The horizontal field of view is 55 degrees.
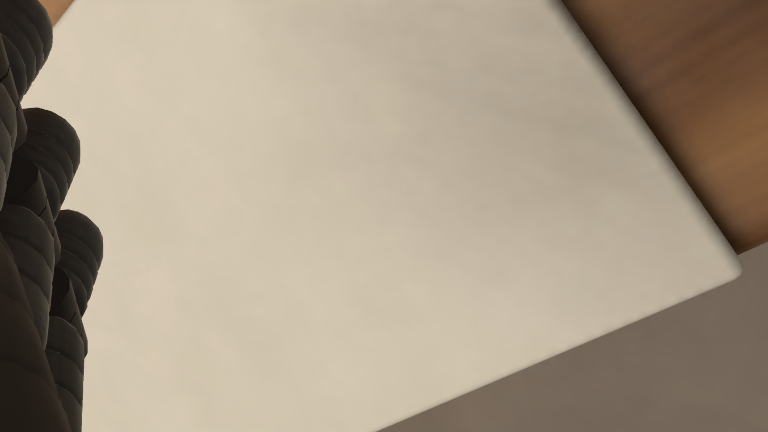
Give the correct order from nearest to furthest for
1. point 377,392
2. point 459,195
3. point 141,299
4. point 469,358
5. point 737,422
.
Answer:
point 459,195, point 469,358, point 377,392, point 141,299, point 737,422

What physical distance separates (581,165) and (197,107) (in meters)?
0.134

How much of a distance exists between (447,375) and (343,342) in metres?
0.042

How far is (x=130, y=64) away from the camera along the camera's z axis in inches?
10.33

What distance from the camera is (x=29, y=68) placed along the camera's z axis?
0.112 meters

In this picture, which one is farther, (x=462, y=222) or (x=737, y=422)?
(x=737, y=422)

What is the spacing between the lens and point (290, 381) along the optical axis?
300 mm

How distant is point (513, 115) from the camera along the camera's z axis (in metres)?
0.218

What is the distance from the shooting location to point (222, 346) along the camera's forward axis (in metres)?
0.306

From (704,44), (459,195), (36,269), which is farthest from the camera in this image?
(459,195)

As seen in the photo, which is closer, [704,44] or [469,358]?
[704,44]

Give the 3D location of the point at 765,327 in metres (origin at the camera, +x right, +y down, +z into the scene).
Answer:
(0.507, 0.148, 0.973)

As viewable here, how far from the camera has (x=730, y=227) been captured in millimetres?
216

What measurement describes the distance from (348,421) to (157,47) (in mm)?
162

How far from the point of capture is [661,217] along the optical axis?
0.214m

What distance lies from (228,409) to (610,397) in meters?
0.906

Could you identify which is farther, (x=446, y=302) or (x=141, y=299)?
(x=141, y=299)

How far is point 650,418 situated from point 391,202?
0.987 m

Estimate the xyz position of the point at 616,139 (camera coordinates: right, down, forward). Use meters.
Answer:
(0.067, -0.022, 0.210)

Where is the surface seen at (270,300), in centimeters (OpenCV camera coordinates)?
(-4.4, 3.3, 28.5)

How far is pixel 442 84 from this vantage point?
0.729 ft

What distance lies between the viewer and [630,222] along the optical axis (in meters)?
0.219
